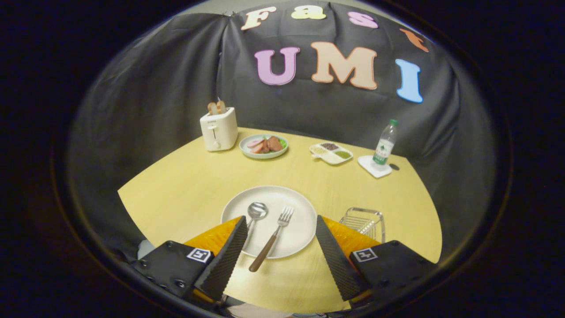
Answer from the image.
Quick one: depth of the point at 345,92?
=> 63.9 cm.
Is the camera closer to the white plate at 289,198 than to the white toaster at 218,128? Write 1 for yes and 0 for no.
=> 1
Compare the divided snack dish at 331,153 with the table at 176,185: which one is closer to the camera?
=> The table.
What distance separates the metal spoon at 256,210 from the camera?
=> 30.3 cm.
Report the point-to-point distance between the divided snack dish at 331,153 and the fork at 272,238.
=> 44.2 cm.
How far is the white toaster at 218,128 away from the white plate at 289,198?
=> 42.9 cm.
Need the farther of the point at 298,262 and the point at 379,144 from the camera.
=> The point at 379,144.
What's the extra depth of the point at 241,146 beyond the point at 347,185?
=> 18.3 cm.
